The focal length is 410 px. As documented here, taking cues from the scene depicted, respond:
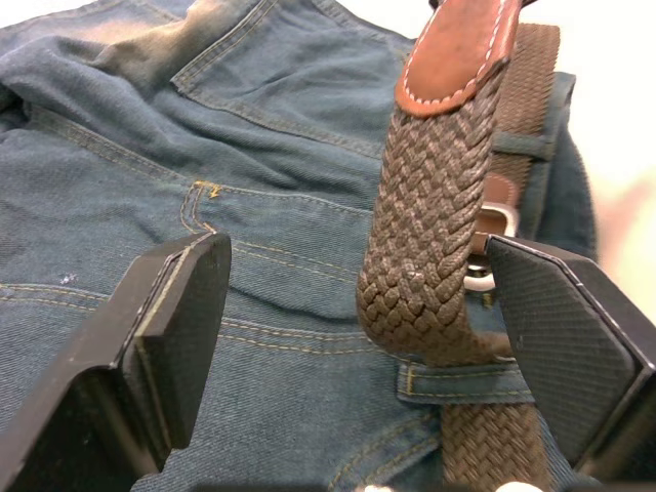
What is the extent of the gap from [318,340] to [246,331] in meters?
0.032

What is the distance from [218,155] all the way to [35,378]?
0.147 meters

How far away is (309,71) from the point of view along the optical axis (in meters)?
0.313

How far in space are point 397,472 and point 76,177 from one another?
23.2 cm

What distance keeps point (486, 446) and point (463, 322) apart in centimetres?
5.9

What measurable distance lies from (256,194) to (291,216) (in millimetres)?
28

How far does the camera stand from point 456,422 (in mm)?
142

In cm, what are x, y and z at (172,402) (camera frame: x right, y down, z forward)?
(-2.4, 2.6, 6.6)

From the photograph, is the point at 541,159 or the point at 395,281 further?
the point at 541,159

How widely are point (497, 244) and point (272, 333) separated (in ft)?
0.371

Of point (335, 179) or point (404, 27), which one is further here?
point (404, 27)

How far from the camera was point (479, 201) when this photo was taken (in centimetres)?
9.5

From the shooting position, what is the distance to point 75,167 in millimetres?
244

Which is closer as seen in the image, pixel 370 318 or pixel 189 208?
pixel 370 318

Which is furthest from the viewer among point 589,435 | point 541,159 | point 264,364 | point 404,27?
point 404,27

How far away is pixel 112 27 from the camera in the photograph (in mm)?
354

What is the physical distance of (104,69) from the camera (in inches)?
11.08

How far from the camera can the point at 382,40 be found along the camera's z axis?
34.1cm

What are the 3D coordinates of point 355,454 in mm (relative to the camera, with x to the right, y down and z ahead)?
(11, 77, 144)

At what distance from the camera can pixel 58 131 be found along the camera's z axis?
25.6 centimetres

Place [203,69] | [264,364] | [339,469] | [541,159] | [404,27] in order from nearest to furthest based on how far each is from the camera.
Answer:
1. [339,469]
2. [264,364]
3. [541,159]
4. [203,69]
5. [404,27]

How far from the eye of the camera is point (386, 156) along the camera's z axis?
12.4 centimetres

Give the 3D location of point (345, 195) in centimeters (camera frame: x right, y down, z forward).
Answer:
(1.3, -2.6, 23.2)
